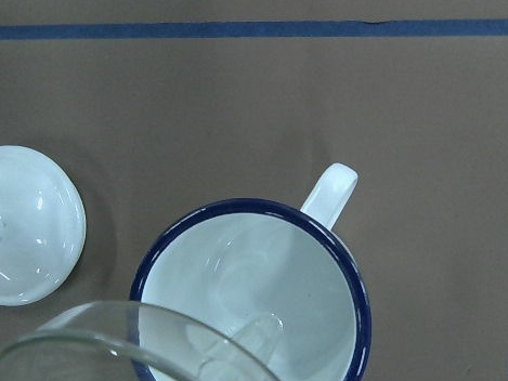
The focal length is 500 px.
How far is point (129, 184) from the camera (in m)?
0.335
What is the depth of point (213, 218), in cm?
22.9
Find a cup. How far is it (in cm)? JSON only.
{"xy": [238, 262], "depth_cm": 28.4}
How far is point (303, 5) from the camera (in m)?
0.312
